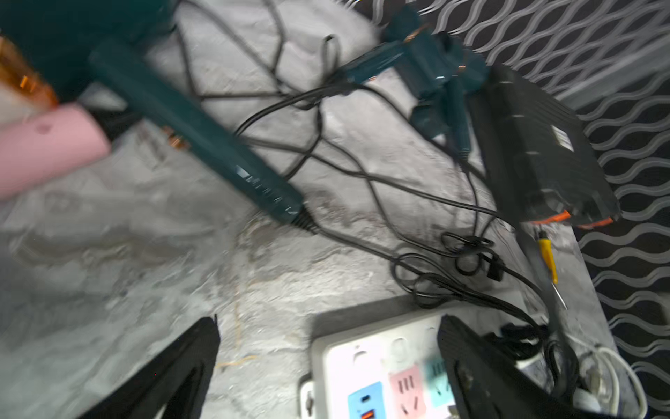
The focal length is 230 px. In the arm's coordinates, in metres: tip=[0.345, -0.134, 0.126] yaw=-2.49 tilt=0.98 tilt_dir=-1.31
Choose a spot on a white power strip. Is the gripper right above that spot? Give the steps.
White power strip: at (378, 365)
Spot straight below the gripper: (260, 319)
Offset right in the image ≈ 0.090 m
Offset up in the image ≈ -0.032 m
Image right, in the arm's axes = (cos(yaw), sin(yaw)) = (cos(-2.49), sin(-2.49)) = (-0.795, -0.606)
Image up, in the arm's axes = (-sin(yaw), cos(yaw)) = (0.606, -0.795)
Move = offset right · image right + offset up · image up = 0.090 · (-0.795, -0.606) + (-0.032) · (0.606, -0.795) = (-0.091, -0.029) m
Target = tip + move = (0.345, -0.134) + (-0.091, -0.029) = (0.254, -0.163) m
Length of the move = √((-0.091)² + (-0.029)²) = 0.096 m
Lined up (within 0.02 m)? 0.096 ≥ 0.02, so no
